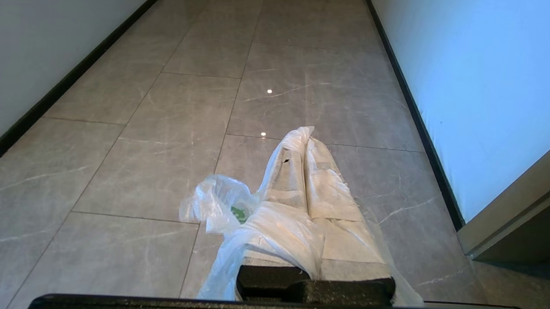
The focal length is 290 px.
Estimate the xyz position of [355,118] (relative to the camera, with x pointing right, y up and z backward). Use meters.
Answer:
(0.356, 0.160, -1.268)

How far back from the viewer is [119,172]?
3.220 ft

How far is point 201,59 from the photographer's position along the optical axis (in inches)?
59.67

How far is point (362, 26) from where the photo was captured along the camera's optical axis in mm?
1958

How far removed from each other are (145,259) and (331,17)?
1.918m

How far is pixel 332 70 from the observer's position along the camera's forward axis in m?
1.534

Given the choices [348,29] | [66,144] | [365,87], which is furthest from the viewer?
[348,29]

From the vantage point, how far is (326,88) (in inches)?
55.69

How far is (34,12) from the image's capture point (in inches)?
43.13

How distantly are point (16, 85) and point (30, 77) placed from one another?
6.7 centimetres

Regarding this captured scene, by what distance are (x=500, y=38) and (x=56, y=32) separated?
162.2 cm

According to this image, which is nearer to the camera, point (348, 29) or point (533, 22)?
point (533, 22)

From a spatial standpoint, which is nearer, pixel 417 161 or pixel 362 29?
pixel 417 161

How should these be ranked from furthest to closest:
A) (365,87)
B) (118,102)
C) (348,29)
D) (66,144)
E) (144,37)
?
(348,29)
(144,37)
(365,87)
(118,102)
(66,144)

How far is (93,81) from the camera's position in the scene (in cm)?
132.8

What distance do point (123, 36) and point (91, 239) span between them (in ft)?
4.277

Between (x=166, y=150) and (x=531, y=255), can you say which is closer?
(x=531, y=255)

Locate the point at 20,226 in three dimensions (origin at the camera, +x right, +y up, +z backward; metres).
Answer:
(-0.752, -0.213, -0.826)

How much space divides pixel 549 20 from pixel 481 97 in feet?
0.778

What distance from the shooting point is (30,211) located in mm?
860

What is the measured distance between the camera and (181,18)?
1861 mm

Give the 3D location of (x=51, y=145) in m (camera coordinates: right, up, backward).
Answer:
(-0.830, 0.032, -1.043)

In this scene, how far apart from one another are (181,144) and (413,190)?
0.868 metres
